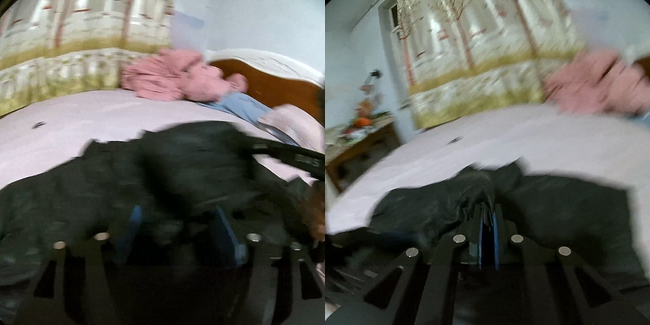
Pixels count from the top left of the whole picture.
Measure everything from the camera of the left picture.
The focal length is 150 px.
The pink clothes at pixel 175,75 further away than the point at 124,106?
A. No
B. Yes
B
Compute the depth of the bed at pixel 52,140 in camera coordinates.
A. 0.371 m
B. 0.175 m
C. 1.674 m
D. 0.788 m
A
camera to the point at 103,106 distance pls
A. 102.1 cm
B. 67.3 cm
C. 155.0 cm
B
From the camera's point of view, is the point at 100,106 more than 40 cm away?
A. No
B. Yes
B
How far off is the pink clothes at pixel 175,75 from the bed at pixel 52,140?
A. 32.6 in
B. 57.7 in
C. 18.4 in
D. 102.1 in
A
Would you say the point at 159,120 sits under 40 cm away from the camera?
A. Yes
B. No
B
